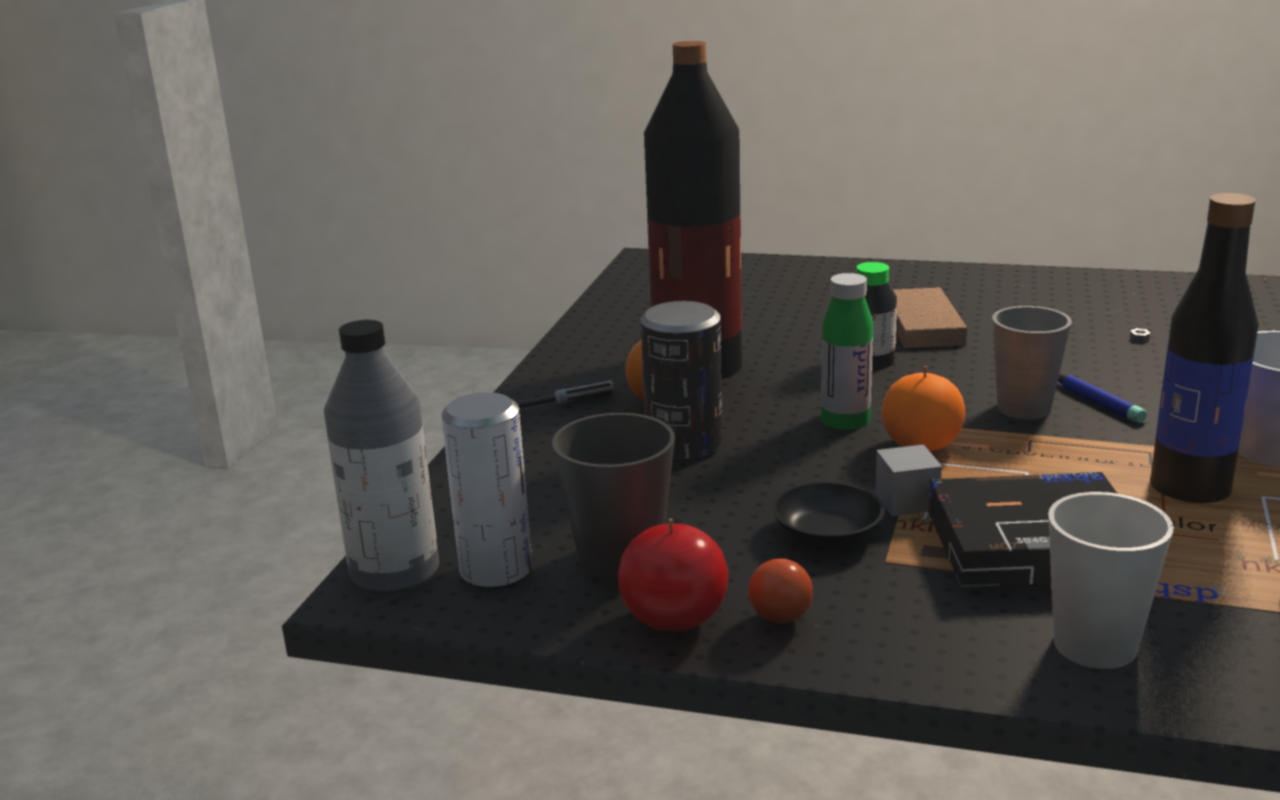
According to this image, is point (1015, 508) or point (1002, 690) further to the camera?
point (1015, 508)

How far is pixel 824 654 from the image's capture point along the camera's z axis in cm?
84.4

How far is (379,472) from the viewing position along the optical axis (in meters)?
0.90

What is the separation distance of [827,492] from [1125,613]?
0.891ft

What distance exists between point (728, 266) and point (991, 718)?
0.55 m

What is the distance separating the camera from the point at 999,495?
96.5 cm

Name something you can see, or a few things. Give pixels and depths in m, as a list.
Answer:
- bottle [1208,364]: 0.955 m
- can [684,374]: 1.067 m

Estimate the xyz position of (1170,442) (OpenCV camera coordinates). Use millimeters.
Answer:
(405, 32, 996)

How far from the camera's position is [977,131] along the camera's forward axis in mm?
3223

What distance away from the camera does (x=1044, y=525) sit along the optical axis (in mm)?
922

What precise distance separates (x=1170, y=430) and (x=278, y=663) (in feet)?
5.89

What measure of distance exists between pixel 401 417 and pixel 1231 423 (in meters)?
0.61

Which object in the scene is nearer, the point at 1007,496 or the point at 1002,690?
the point at 1002,690

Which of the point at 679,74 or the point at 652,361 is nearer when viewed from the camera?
the point at 652,361

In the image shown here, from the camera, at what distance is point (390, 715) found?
221.9 cm

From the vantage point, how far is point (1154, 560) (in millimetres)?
780

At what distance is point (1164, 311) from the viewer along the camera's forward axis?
1371mm

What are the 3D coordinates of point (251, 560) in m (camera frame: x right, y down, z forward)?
(-0.806, 0.333, 2.709)
